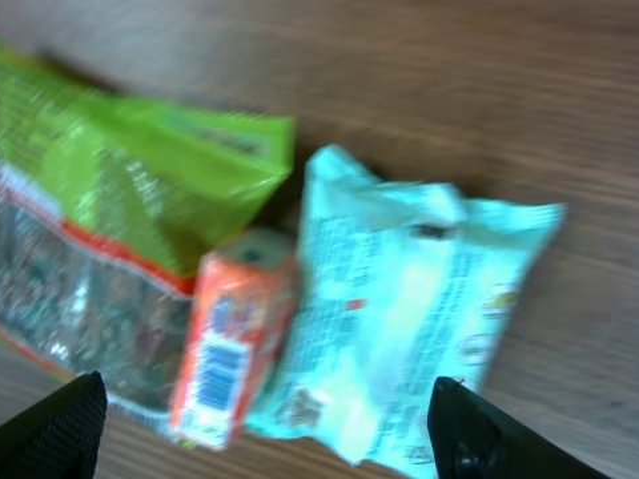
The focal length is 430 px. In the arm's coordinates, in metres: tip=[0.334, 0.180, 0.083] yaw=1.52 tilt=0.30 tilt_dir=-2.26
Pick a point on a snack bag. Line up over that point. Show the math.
Snack bag: pixel (129, 180)
Going straight down, the gripper lands at: (310, 293)
Gap right in the picture ≈ -0.068 m
Gap up in the picture ≈ 0.039 m
Picture right, in the arm's axes = (cos(yaw), sin(yaw)) = (cos(1.52), sin(1.52)) = (0.051, 0.999)
Picture up, in the arm's axes = (-sin(yaw), cos(yaw)) = (-0.999, 0.051)
Move = gap right · picture right + gap up · picture up = -0.068 · (0.051, 0.999) + 0.039 · (-0.999, 0.051) = (-0.042, -0.066) m
Target = tip + move = (0.334, 0.180) + (-0.042, -0.066) = (0.292, 0.114) m
Distance to move = √((-0.042)² + (-0.066)²) = 0.078 m
Lined up already (within 0.02 m)? 0.078 ≥ 0.02, so no
